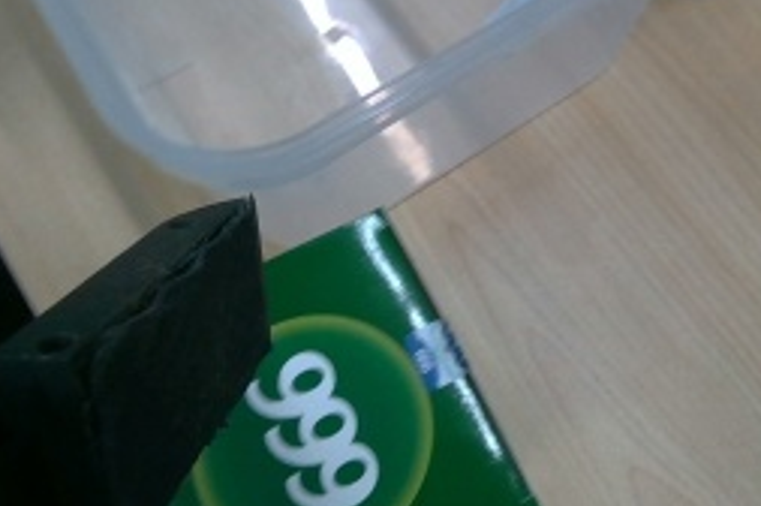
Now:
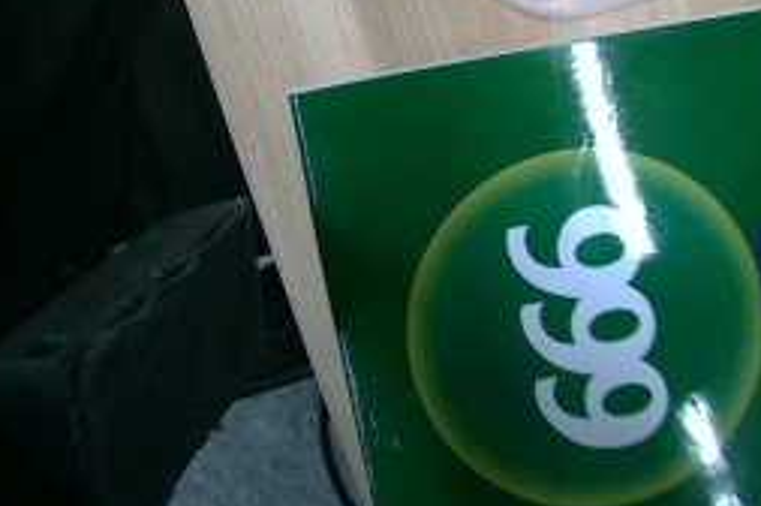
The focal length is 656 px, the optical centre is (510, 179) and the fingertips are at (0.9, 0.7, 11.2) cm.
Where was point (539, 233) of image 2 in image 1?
[265, 382]
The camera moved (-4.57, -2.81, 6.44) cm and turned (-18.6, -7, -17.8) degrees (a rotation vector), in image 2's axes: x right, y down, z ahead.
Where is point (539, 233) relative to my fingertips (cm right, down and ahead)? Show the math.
In image 1: (265, 382)
Lens distortion: small
Corrected for the turn = (265, 382) rotated by (18.6, 7, 17.8) degrees = (343, 96)
Parallax in x = 343 - 539 = -196 px
Pixels from centre = 343 - 510 = -167 px
Depth = (focal length × move right - pixels from centre × move ahead) / parallax = (656 × (-4.57) - (-167) × 6.44) / (-196) = (-2997.92 - (-1075.48)) / (-196) = -1922.44 / (-196) = 9.8 cm
Right of the camera = (x - centre x) × depth / focal length = (539 - 510) × 9.8 / 656 = 0.4 cm
Down from the camera = (y - centre y) × depth / focal length = (233 - 179) × 9.8 / 656 = 0.8 cm
Offset = (right, down, depth) - fingertips = (0.4, 0.8, 9.8) - (0.9, 0.7, 11.2) = (-0.5, 0.1, -1.4) cm
If I closed now, would that point be between the fingertips? yes
